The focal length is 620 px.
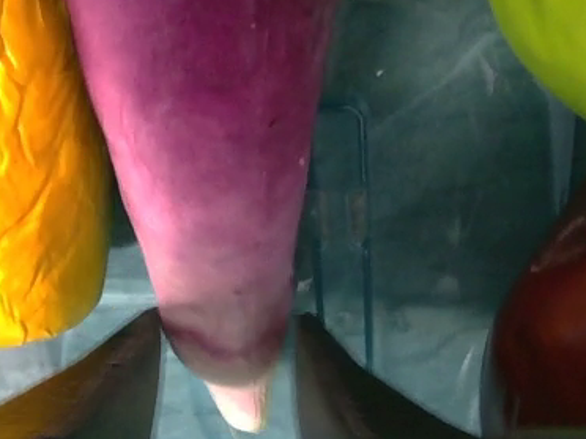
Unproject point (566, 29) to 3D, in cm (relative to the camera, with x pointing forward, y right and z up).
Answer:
(7.8, 3.3, 2.3)

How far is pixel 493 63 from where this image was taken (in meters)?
0.133

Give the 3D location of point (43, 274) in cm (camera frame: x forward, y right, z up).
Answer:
(11.6, -4.9, -1.1)

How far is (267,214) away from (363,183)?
0.150ft

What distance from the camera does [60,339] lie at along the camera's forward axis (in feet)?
0.602

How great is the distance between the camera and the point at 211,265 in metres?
0.114

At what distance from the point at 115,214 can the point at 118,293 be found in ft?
0.083

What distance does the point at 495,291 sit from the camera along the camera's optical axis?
0.511ft

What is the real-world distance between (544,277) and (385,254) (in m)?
0.054

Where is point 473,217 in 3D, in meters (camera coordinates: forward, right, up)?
(0.148, 0.042, 0.000)

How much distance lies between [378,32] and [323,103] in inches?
0.75

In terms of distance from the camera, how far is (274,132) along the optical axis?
0.098 metres

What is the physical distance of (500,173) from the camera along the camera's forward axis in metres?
0.143

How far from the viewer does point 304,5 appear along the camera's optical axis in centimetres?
8.5

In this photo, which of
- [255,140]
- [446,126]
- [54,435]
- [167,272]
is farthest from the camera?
[446,126]

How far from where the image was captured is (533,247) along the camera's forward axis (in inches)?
5.89

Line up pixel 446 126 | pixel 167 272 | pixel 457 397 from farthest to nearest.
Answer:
pixel 457 397 → pixel 446 126 → pixel 167 272

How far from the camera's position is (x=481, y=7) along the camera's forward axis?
5.08 inches

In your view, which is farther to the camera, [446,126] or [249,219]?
[446,126]

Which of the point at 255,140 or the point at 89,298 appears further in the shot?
the point at 89,298

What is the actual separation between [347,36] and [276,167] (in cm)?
4.7

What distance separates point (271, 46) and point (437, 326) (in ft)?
0.329

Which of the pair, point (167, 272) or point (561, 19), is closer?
point (561, 19)
